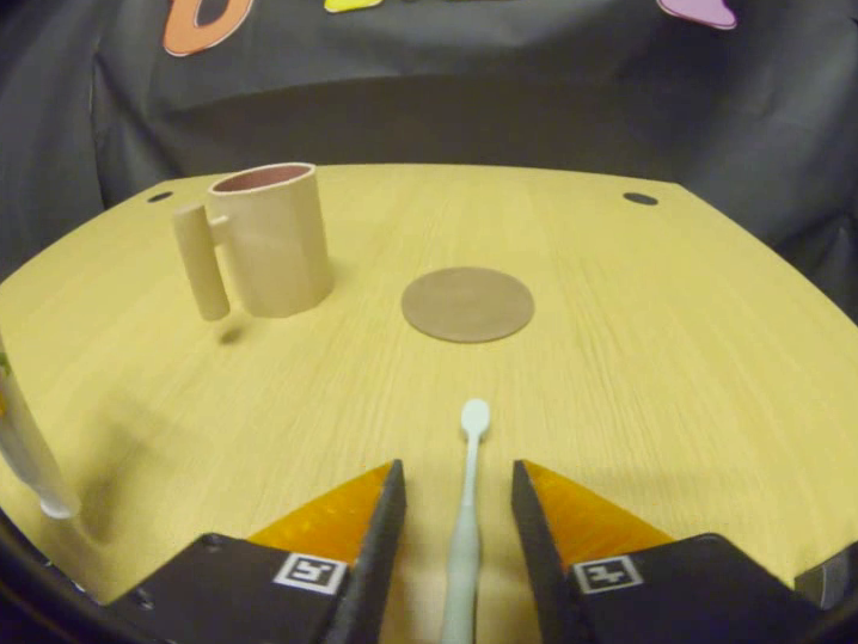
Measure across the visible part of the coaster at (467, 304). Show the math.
Real span ≈ 8.8 cm
Edges: (400, 305), (534, 305)
Apparent span = 534 − 400 = 134 px
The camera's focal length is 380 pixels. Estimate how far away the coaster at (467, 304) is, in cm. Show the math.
Depth = focal length × real span / apparent span = 380 × 8.8 / 134 = 25.0 cm
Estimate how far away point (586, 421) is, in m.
0.17
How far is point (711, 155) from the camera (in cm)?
52.1
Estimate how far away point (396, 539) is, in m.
0.10
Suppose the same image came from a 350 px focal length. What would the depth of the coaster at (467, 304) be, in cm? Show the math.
Depth = focal length × real span / apparent span = 350 × 8.8 / 134 = 23.0 cm
